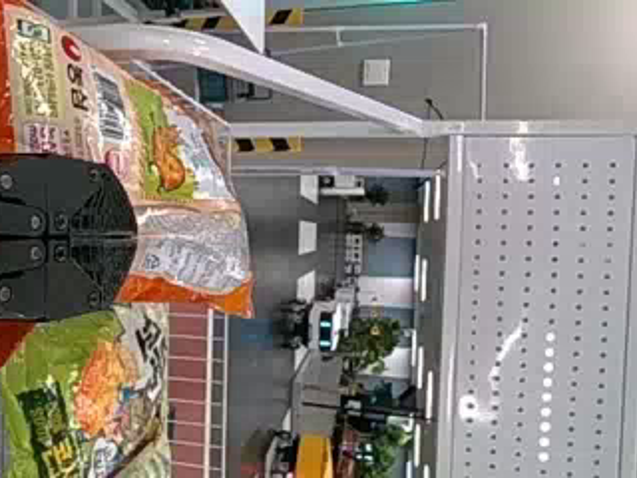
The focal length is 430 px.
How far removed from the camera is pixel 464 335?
0.474 m

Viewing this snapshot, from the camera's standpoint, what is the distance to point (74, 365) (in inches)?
12.31

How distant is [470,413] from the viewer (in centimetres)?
47.9

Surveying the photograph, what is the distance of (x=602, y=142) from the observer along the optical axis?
0.458 meters

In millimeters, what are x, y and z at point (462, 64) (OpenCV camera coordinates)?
(658, -803, 2037)

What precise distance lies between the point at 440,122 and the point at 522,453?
0.364 meters

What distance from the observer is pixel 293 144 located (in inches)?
85.61

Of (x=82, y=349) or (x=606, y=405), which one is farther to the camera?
(x=606, y=405)

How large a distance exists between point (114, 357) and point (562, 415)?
45.5cm

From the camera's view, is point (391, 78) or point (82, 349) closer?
point (82, 349)

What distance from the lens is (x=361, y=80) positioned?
2.110 metres

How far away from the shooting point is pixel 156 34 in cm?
24.6

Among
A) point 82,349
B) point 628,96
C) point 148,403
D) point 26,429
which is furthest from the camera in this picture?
point 628,96

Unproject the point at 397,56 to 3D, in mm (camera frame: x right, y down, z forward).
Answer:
(369, -869, 2084)

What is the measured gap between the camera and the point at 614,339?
1.524 feet

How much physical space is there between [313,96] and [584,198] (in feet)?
1.018

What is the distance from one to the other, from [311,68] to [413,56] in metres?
0.486

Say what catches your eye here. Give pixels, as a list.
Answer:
- orange snack bag (88, 110)
